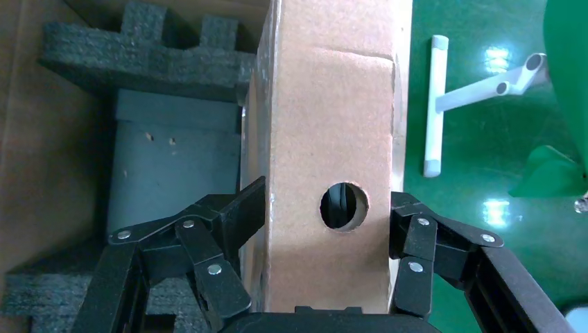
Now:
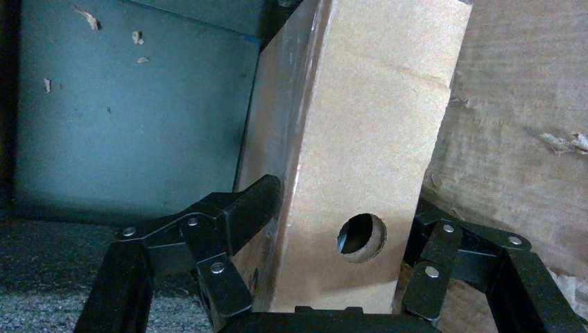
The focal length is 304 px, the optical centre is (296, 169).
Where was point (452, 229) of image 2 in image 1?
on the gripper
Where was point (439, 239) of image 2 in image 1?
on the gripper
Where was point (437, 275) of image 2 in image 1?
on the gripper
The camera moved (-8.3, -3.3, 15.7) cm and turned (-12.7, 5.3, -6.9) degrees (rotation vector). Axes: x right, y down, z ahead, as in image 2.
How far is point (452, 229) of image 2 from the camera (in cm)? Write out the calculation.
In image 1: it moves with the camera, so can't triangulate
Depth ≈ 10.9 cm
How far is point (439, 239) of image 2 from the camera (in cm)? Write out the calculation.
In image 1: it moves with the camera, so can't triangulate
Depth ≈ 10.3 cm
